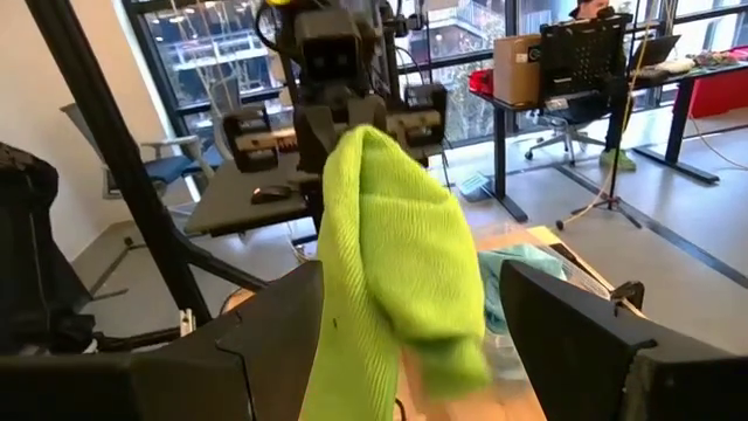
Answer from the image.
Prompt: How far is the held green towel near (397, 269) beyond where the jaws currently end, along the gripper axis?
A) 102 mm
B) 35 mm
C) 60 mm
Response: B

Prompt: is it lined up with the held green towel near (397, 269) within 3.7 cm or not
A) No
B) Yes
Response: B

